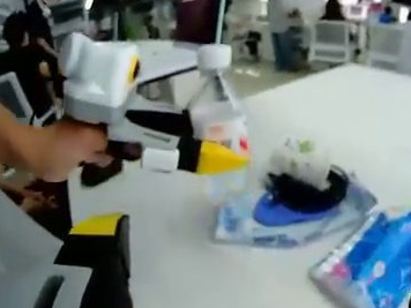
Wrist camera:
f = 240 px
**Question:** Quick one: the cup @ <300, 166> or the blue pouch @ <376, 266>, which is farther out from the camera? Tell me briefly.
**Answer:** Farther: the cup

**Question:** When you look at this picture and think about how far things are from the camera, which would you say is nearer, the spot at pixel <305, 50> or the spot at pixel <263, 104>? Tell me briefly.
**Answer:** The spot at pixel <263, 104>, it seems.

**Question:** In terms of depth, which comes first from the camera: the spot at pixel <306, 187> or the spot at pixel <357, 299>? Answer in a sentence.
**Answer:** That's the spot at pixel <357, 299>.

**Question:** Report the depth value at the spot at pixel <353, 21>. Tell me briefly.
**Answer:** 250.6 centimetres from the camera.

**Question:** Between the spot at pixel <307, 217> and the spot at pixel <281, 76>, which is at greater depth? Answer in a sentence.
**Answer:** My answer is the spot at pixel <281, 76>.

